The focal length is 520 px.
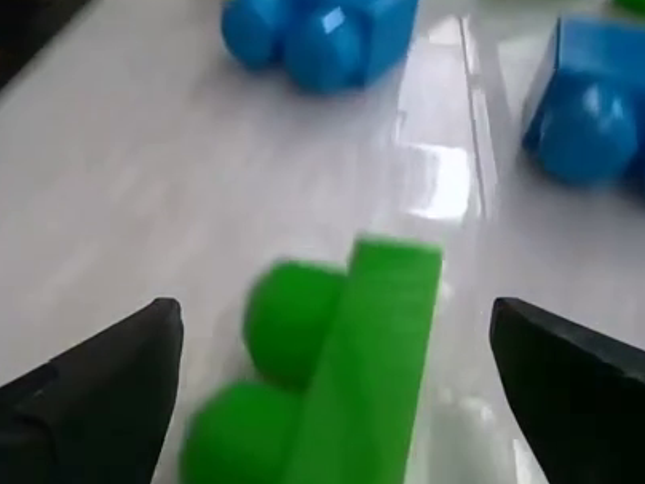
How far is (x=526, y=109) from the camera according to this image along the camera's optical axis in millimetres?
206

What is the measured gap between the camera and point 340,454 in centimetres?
8.2

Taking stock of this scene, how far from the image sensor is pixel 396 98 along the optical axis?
0.209 m

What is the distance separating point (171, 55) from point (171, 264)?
0.118 metres

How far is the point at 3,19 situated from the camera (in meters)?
0.234

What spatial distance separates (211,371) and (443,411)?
5.6 cm

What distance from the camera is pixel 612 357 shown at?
79 mm

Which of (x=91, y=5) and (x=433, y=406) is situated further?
(x=91, y=5)

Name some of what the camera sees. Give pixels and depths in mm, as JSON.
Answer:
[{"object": "green block", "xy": [337, 360], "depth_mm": 92}]

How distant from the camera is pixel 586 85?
166 mm

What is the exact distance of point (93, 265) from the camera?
5.64 inches

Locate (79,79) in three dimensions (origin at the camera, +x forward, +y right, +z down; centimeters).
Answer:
(20.4, -10.0, -6.7)

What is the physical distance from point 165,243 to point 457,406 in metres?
0.091

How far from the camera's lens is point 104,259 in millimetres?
145

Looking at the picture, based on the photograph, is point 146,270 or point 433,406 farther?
point 146,270

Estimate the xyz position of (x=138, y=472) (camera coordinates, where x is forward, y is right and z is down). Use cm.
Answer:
(8.1, -3.0, 3.7)

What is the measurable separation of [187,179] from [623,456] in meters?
0.139

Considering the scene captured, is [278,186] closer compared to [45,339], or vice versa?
[45,339]
